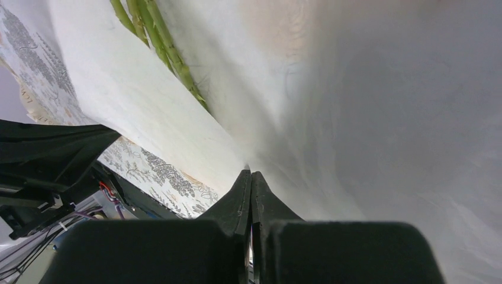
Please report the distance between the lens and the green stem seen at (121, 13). Maybe 17.3 cm.
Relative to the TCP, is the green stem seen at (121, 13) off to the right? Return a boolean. false
